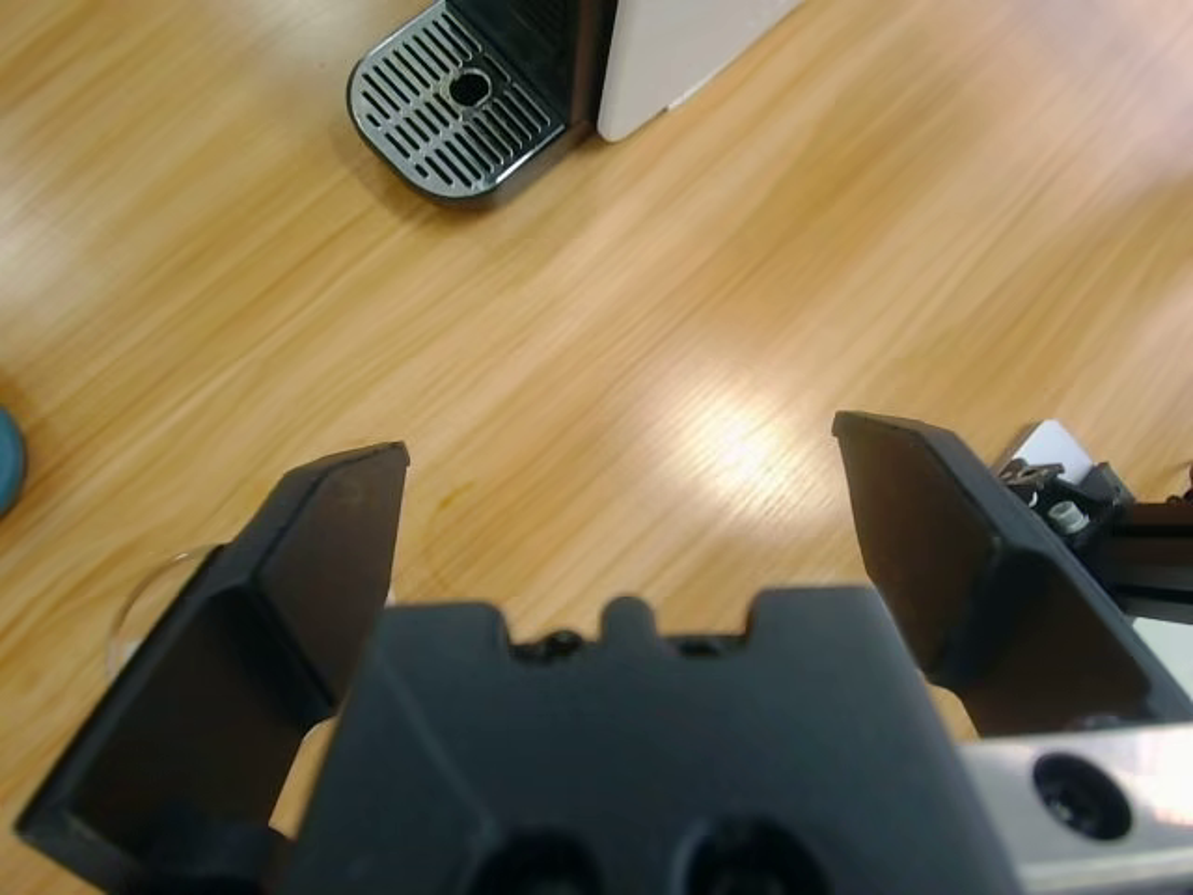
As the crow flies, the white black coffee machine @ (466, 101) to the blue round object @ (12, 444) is 249 millimetres.
